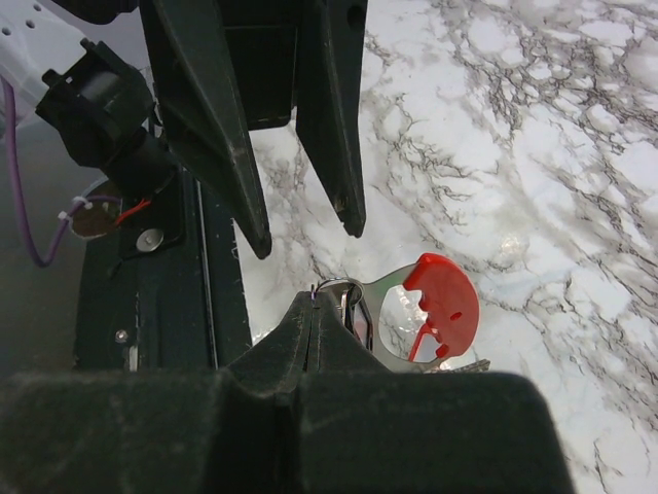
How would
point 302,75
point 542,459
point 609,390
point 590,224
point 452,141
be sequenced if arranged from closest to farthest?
point 542,459 → point 302,75 → point 609,390 → point 590,224 → point 452,141

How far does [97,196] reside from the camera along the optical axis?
0.48 meters

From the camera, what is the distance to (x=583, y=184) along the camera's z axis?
341 mm

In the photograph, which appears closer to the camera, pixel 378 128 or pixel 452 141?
pixel 452 141

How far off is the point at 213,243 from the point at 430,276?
0.27m

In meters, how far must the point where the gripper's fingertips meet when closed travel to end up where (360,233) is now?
0.03

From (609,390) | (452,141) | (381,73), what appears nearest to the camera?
(609,390)

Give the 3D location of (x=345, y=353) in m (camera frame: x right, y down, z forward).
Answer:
(0.003, 0.023, 0.090)

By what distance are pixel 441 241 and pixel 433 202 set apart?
0.144 feet

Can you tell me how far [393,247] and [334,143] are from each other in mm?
203

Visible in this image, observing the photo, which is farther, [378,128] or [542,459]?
[378,128]

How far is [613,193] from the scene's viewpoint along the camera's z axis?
329mm

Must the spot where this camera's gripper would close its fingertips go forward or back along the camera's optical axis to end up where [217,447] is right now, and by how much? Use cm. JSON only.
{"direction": "back", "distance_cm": 11.3}

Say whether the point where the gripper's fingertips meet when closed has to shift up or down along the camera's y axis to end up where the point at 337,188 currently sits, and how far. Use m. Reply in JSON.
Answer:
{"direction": "up", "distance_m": 0.044}

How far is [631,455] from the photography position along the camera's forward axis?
0.23 m

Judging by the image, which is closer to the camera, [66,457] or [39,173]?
[66,457]

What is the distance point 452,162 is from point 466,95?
4.05 inches

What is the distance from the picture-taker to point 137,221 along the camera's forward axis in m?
0.43

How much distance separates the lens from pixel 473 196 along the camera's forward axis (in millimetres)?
359

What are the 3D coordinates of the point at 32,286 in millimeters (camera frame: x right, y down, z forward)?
(-311, 39, 415)

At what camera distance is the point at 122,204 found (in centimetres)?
44.7

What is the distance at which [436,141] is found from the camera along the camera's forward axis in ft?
1.33

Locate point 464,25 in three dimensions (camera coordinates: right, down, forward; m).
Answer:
(0.170, -0.287, 0.513)

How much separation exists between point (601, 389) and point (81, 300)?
438 millimetres

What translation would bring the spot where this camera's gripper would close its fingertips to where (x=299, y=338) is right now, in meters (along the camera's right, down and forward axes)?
(-0.002, 0.002, -0.049)

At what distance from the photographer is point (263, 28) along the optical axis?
0.535 ft

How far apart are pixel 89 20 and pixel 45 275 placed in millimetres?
291
